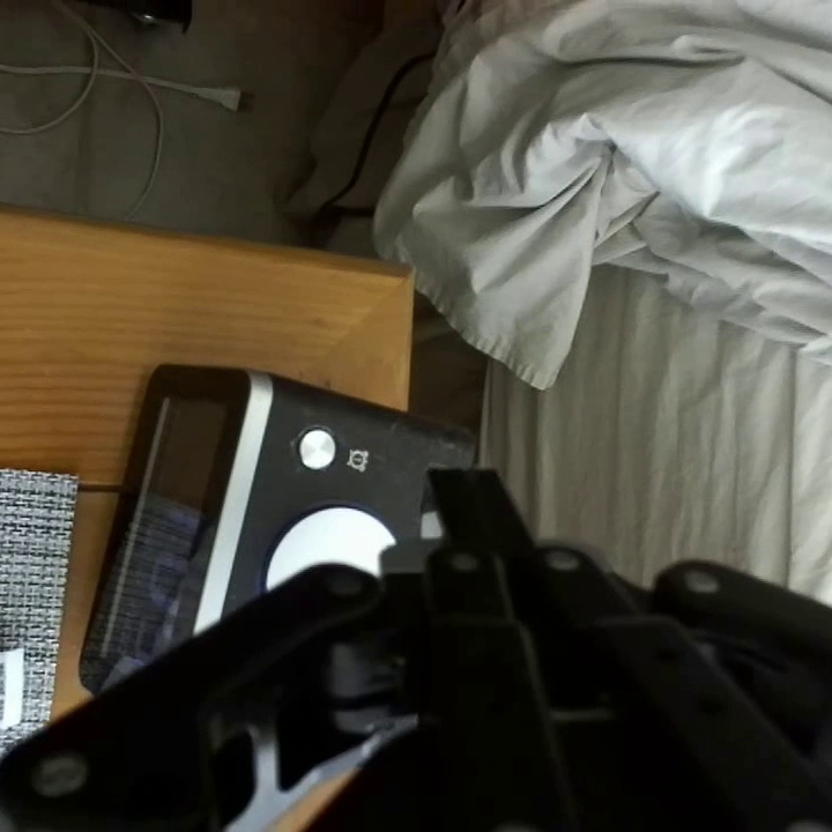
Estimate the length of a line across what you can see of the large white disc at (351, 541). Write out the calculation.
Real span: about 3.4 cm
Opposite edges: (274, 551), (393, 536)
Apparent span = sqrt((393 - 274)^2 + (551 - 536)^2) = 120 px
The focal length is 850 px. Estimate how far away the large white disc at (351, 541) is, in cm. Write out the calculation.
Distance from the camera = focal length * real span / apparent span = 850 * 3.4 / 120 = 24.1 cm
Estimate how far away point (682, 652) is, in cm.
9.8
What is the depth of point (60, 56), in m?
0.87
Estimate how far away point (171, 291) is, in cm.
27.5
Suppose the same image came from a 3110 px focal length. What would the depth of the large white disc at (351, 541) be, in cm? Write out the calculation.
Distance from the camera = focal length * real span / apparent span = 3110 * 3.4 / 120 = 88.1 cm
